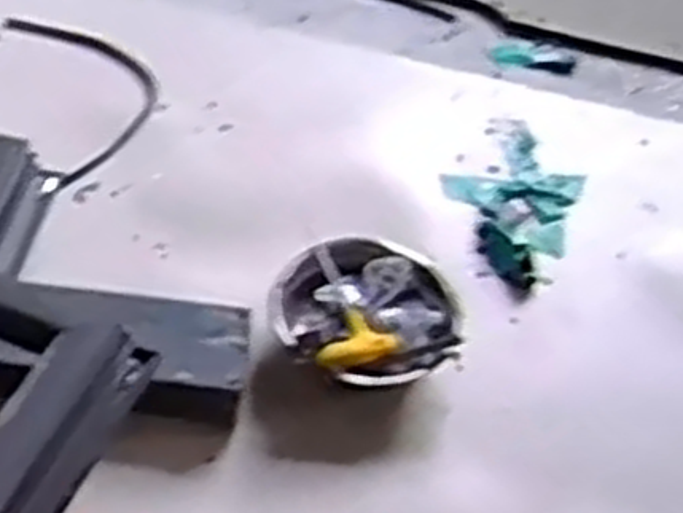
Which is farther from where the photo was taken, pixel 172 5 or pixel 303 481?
pixel 172 5

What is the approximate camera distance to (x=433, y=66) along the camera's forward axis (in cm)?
160.5

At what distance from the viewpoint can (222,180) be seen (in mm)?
1443

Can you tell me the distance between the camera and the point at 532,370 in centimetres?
126.5

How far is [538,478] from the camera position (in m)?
1.18

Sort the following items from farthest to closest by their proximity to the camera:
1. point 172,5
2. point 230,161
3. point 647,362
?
point 172,5
point 230,161
point 647,362

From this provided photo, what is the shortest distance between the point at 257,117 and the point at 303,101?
61 mm

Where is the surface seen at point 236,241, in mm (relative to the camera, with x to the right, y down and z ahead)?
(-116, -17, 1386)

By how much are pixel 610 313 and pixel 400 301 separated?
21.1 cm

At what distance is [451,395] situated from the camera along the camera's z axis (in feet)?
4.05

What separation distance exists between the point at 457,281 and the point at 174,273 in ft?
1.01

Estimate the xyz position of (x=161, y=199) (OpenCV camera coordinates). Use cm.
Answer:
(-19.9, -6.3, 139.0)

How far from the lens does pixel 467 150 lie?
150.6cm

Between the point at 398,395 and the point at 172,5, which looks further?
the point at 172,5

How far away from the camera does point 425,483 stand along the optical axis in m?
1.17

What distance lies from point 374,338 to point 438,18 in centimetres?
60.2

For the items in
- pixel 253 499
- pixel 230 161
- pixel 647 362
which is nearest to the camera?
pixel 253 499

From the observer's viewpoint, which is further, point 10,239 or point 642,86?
point 642,86

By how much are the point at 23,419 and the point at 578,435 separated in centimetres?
52.7

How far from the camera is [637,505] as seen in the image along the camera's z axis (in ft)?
3.85

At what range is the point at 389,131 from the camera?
4.839 feet

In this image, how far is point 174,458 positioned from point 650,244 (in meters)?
0.56

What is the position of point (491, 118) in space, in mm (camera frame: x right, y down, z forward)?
(175, -162, 1527)
